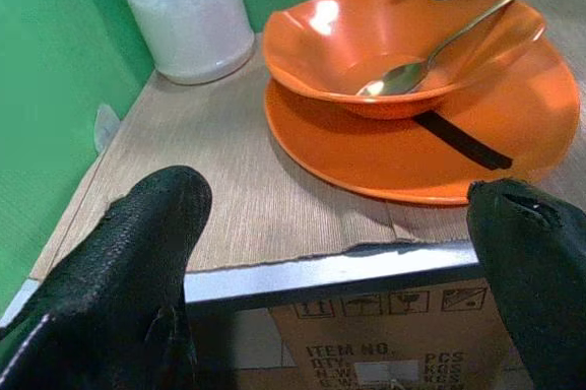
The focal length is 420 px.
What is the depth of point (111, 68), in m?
0.36
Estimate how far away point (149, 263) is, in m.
0.07
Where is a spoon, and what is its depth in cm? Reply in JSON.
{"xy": [397, 81], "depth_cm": 32.0}
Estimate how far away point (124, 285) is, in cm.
6.2
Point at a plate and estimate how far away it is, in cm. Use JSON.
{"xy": [522, 112], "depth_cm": 27.3}
